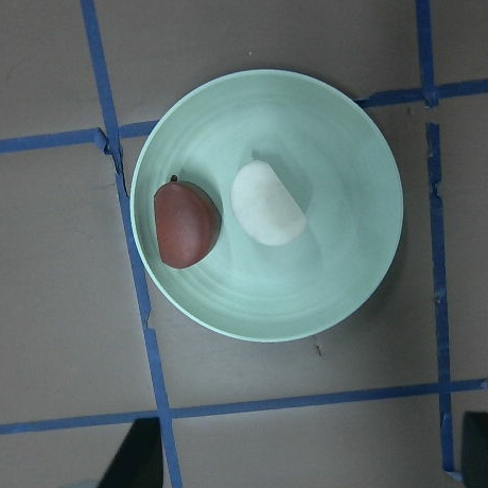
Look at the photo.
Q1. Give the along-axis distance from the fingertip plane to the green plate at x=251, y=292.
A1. 23.7 centimetres.

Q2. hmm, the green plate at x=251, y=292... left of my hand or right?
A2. Left.

